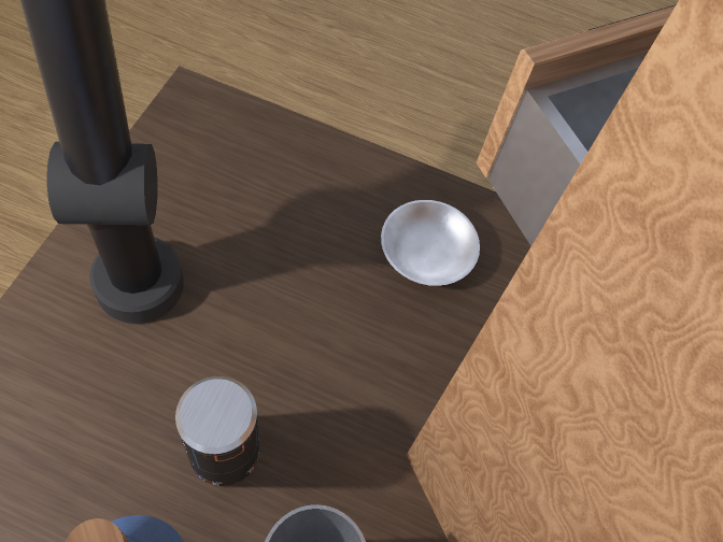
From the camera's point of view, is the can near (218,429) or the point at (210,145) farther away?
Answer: The point at (210,145) is deeper.
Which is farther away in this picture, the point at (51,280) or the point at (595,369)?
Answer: The point at (51,280) is farther.
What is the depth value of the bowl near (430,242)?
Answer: Its depth is about 84.2 cm.
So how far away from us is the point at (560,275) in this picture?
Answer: The camera is 35.7 cm from the point at (560,275).
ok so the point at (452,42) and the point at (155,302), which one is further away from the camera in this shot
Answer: The point at (452,42) is the farther one.
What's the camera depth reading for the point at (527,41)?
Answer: About 202.9 cm from the camera.
